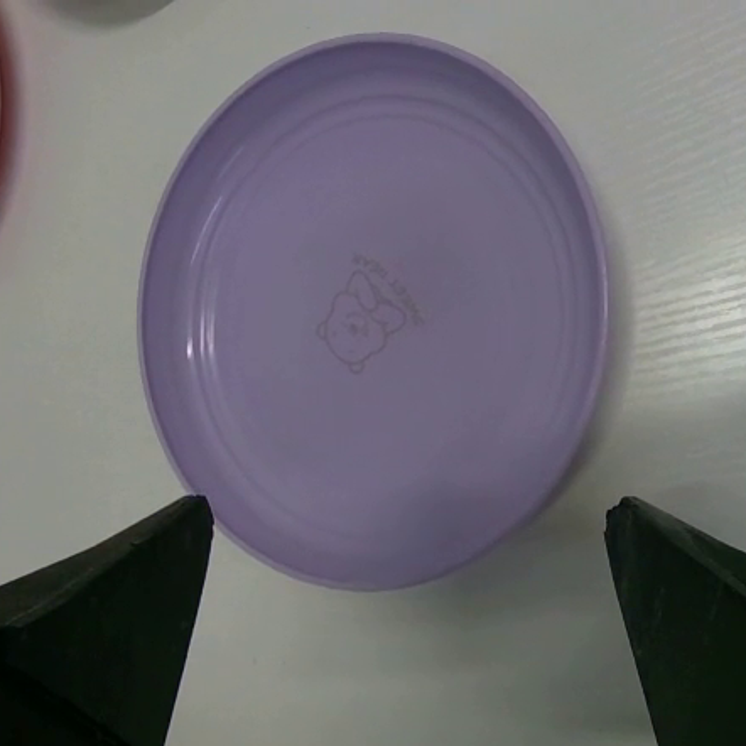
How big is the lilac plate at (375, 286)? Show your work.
Real size ≈ 19.5 cm
Edge pixels: (373, 36), (373, 588)
Size in the image = 588 − 36 = 552 px
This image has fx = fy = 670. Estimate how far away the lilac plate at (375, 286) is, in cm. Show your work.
Distance = focal length × real size / size in the image = 670 × 19.5 / 552 = 23.7 cm
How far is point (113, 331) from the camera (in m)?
0.324
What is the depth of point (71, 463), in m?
0.345
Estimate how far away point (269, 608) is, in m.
0.291
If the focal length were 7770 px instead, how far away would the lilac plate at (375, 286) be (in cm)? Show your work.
Distance = focal length × real size / size in the image = 7770 × 19.5 / 552 = 274.5 cm
